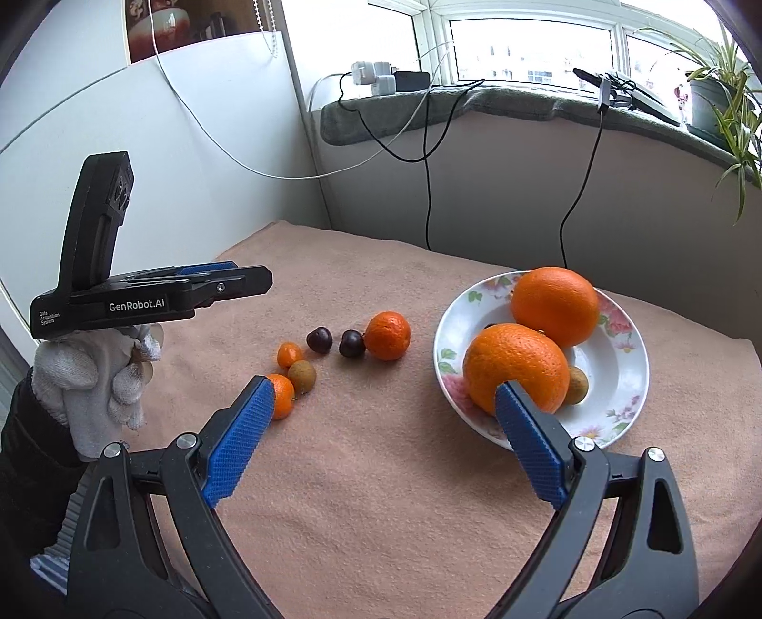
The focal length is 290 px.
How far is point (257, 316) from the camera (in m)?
0.326
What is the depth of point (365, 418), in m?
0.212
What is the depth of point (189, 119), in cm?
31.9
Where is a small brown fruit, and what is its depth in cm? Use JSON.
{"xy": [303, 374], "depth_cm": 23.1}
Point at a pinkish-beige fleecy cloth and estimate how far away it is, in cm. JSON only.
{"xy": [369, 504], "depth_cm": 15.7}
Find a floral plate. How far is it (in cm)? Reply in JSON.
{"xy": [612, 357], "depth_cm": 18.3}
